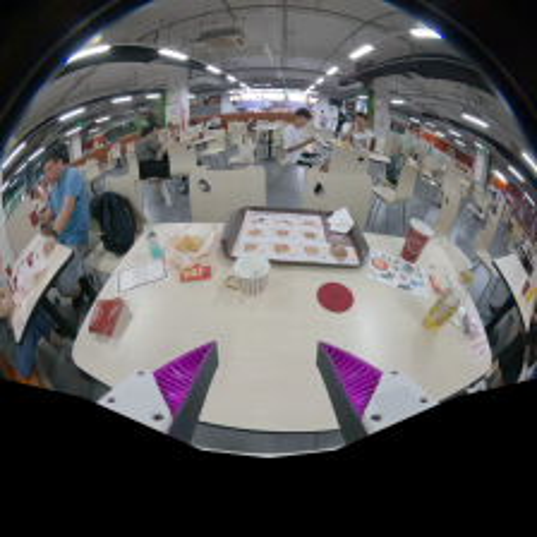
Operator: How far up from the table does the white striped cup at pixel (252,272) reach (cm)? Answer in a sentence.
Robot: It stands 5.9 cm high.
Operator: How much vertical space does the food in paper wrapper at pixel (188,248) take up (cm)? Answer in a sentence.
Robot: Its top is 5.4 cm up.
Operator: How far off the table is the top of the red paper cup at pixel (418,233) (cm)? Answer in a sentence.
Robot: Its top is 12.2 cm up.
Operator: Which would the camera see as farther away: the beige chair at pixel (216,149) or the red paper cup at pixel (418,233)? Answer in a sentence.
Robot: The beige chair lies farther out.
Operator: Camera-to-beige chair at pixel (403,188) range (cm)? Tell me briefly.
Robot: Somewhere near 162.8 cm.
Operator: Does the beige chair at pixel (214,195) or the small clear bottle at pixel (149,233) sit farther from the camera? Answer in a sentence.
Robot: The beige chair, it's more distant.
